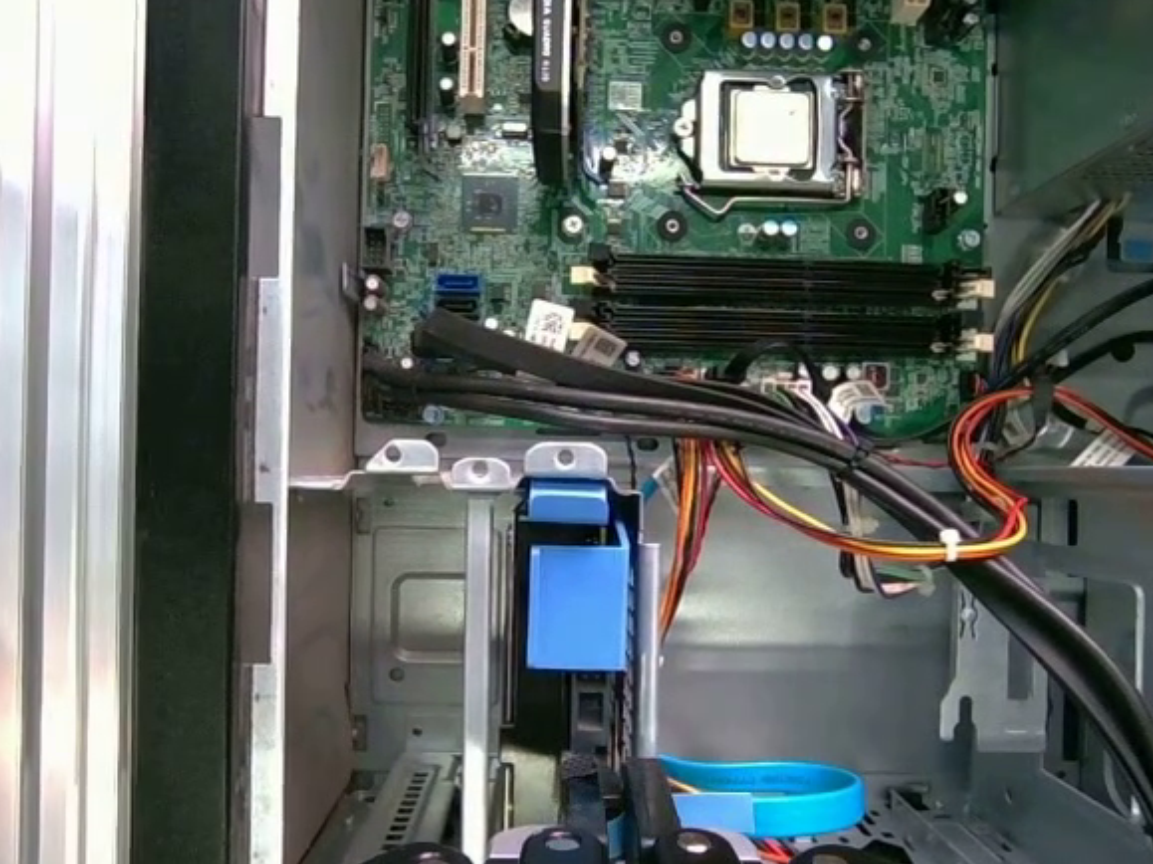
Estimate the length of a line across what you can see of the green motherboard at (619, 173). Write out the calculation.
Physical size ≈ 24.3 cm
Opposite edges: (367, 173), (982, 173)
Size in the image = 982 − 367 = 615 px
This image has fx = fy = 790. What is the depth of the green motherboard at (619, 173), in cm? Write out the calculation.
Distance from the camera = focal length × physical size ÷ size in the image = 790 × 24.3 ÷ 615 = 31.2 cm
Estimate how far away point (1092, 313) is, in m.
0.29
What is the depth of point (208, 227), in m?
0.15
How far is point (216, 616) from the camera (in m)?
0.15
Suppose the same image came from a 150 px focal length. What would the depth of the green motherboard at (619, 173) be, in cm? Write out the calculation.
Distance from the camera = focal length × physical size ÷ size in the image = 150 × 24.3 ÷ 615 = 5.9 cm
